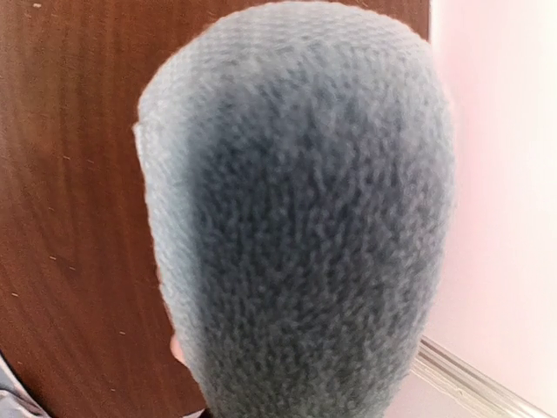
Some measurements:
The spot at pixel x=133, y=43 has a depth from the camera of 15.3 centimetres.
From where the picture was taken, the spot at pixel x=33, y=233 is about 15.1 centimetres away.
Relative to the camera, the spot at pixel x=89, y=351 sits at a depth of 19.9 centimetres.
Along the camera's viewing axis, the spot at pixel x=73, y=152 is 15.4 centimetres out.
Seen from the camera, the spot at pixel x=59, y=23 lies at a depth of 11.9 centimetres.
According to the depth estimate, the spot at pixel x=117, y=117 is 16.4 centimetres from the camera.
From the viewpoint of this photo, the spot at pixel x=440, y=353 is 43.8 centimetres away.
